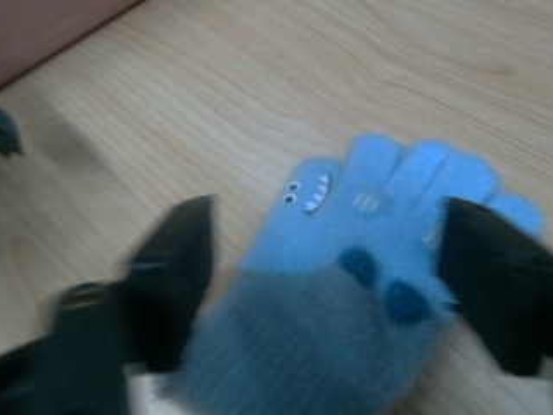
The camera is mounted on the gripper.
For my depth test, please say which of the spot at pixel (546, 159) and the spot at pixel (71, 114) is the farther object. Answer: It's the spot at pixel (71, 114).
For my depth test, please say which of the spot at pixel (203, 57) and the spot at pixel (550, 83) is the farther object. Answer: It's the spot at pixel (203, 57).
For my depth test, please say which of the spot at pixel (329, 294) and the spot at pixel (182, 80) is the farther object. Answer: It's the spot at pixel (182, 80).
